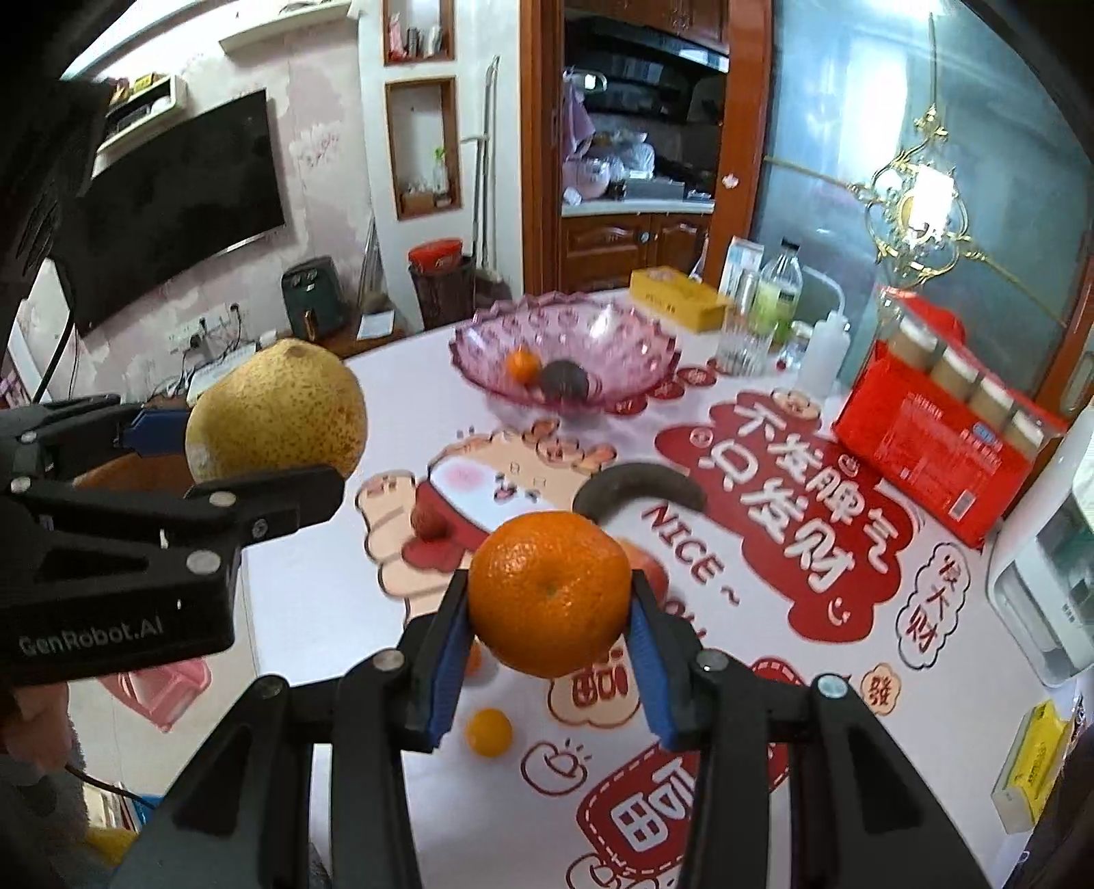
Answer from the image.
**Is the mandarin at <548, 581> narrower than 7.6 cm or not?**
Yes

**If the robot picked up the mandarin at <548, 581> and set it down at the yellow cardboard box at <685, 301>, would the object move farther from the camera or closer to the camera?**
farther

**If the yellow cardboard box at <685, 301> were slid to the mandarin at <548, 581>, which way would it move in the image, down or up?**
down

